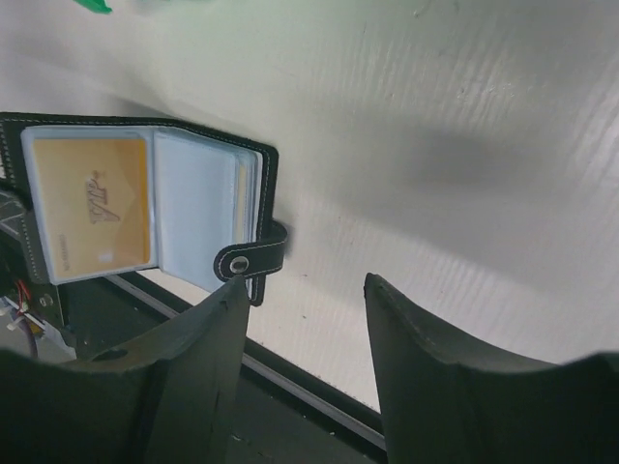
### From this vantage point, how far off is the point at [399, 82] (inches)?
6.5 inches

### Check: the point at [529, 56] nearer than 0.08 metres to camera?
no

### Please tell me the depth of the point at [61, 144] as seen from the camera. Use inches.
7.6 inches

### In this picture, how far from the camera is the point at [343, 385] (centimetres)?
24.2 centimetres

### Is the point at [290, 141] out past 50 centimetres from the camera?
no

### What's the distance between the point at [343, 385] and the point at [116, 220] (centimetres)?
17.6 centimetres

